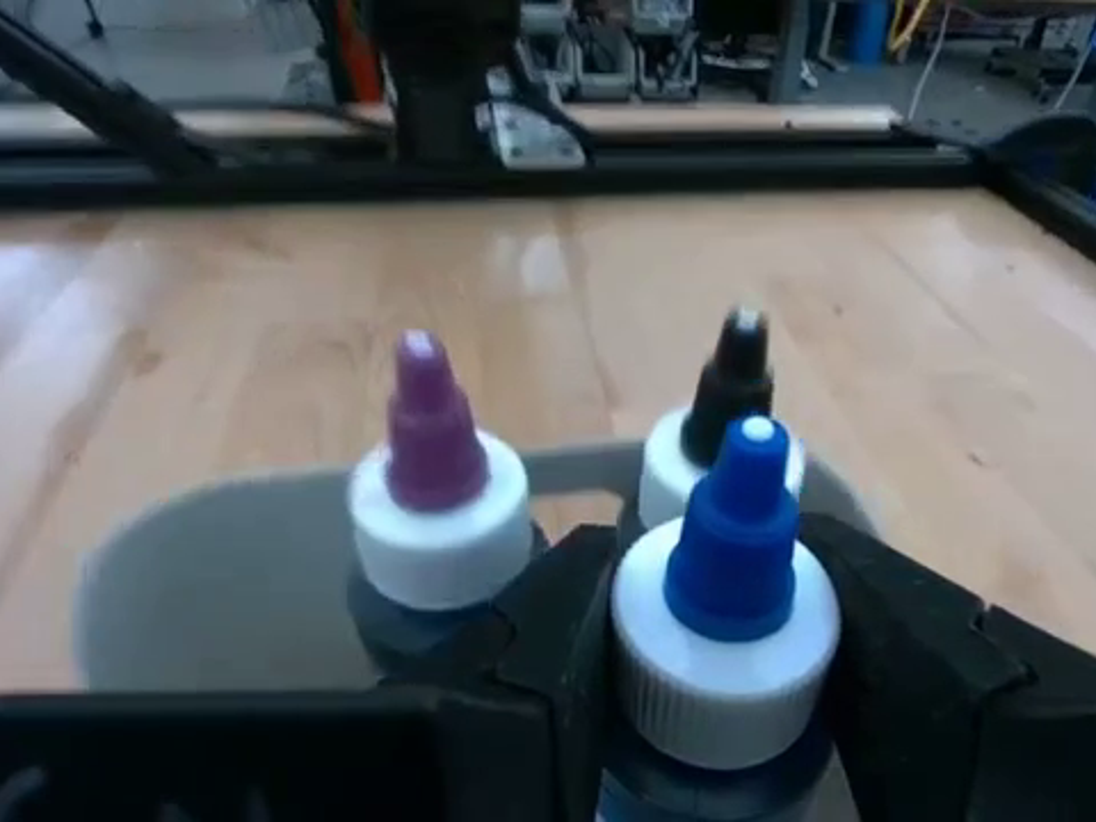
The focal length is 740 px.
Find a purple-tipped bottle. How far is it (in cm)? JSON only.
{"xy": [448, 537], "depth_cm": 10.7}
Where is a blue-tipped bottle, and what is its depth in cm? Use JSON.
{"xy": [722, 601], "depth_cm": 7.8}
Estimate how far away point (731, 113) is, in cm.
59.2
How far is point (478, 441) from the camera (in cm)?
11.2
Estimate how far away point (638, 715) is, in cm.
8.4
